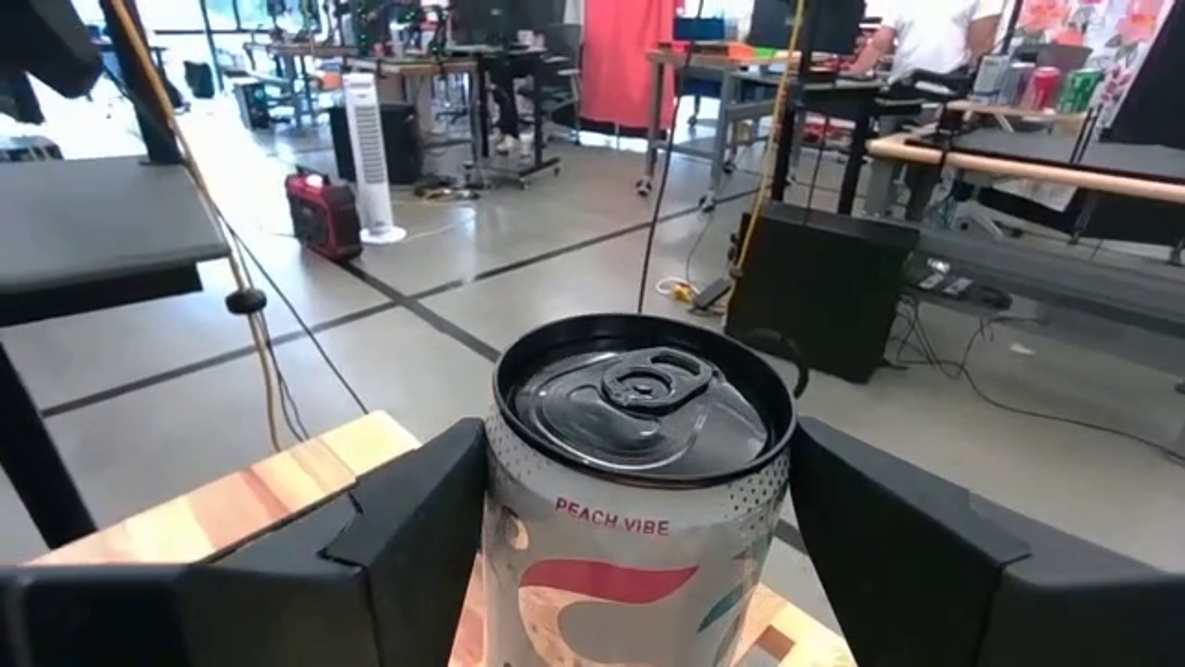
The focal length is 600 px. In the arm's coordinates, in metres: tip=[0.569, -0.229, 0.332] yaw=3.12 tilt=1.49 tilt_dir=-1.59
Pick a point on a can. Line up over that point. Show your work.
Can: pixel (637, 484)
Spot straight below the gripper: (645, 439)
Error right in the image ≈ -0.003 m
Error up in the image ≈ -0.019 m
Image right, in the arm's axes = (cos(yaw), sin(yaw)) = (cos(3.12), sin(3.12)) = (-1.000, 0.022)
Image up, in the arm's axes = (-sin(yaw), cos(yaw)) = (-0.022, -1.000)
Move = error right · image right + error up · image up = -0.003 · (-1.000, 0.022) + (-0.019) · (-0.022, -1.000) = (0.003, 0.019) m
New position = tip + move = (0.569, -0.229) + (0.003, 0.019) = (0.572, -0.210) m
Length of the move = √(0.003² + 0.019²) = 0.019 m
Lined up already (within 0.02 m)? 0.019 < 0.02, so yes
